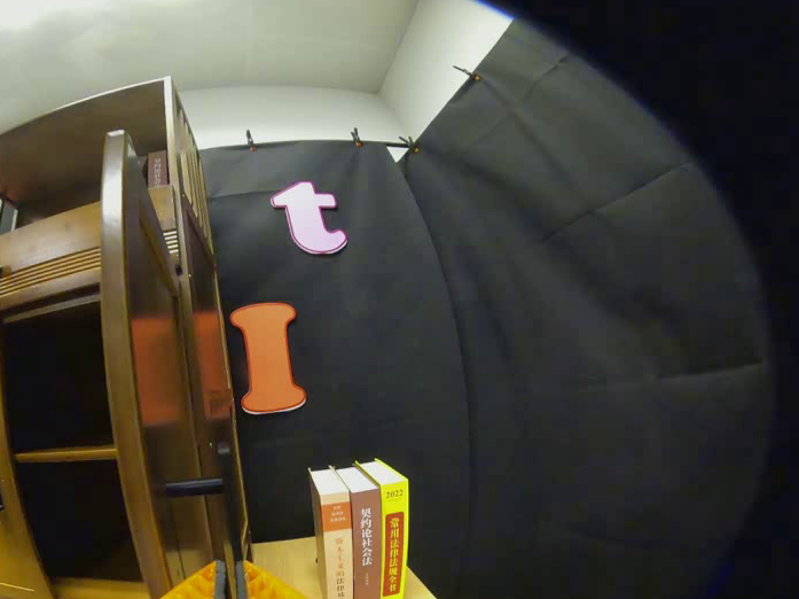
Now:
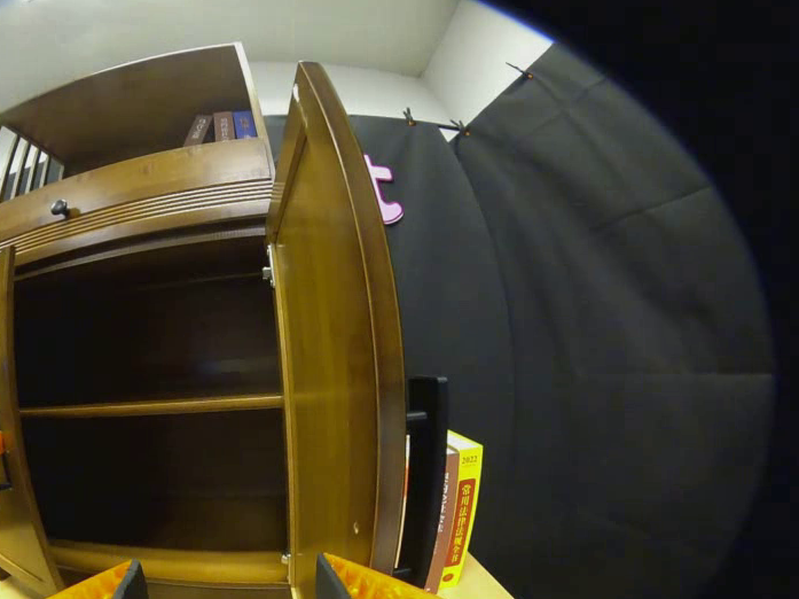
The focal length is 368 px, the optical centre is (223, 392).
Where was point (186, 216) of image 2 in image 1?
[98, 272]
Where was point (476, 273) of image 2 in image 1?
[423, 296]
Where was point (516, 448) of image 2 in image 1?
[475, 472]
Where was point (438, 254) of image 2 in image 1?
[383, 279]
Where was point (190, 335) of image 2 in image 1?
hidden
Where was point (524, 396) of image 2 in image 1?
[479, 416]
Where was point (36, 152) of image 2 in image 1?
out of view
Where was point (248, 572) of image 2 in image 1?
out of view
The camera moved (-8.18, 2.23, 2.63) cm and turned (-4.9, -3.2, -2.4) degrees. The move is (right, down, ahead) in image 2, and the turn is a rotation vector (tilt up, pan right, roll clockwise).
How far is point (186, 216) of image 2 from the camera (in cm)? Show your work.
Same point in image 1: (98, 272)
Lens distortion: too large to triangulate
Depth by eye ~ 38.8 cm
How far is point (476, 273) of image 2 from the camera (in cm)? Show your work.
Same point in image 1: (423, 296)
Lens distortion: too large to triangulate
Depth by eye ~ 76.4 cm
